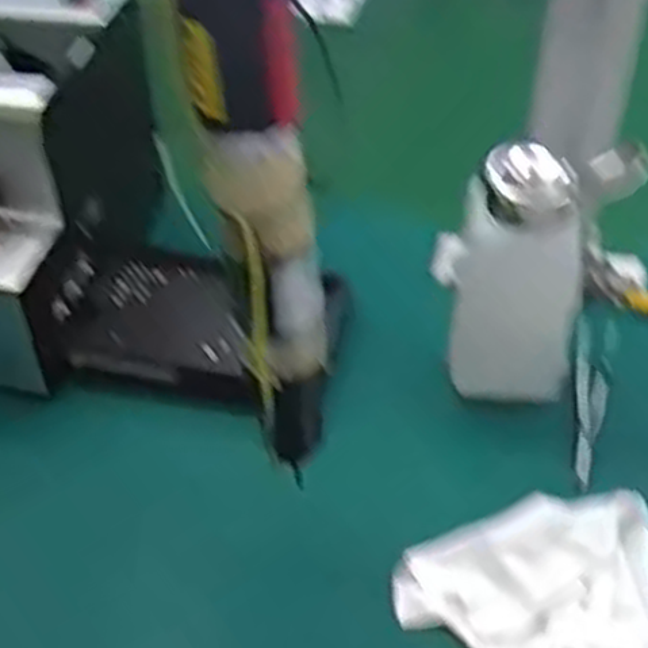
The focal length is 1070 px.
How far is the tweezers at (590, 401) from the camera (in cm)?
52.9
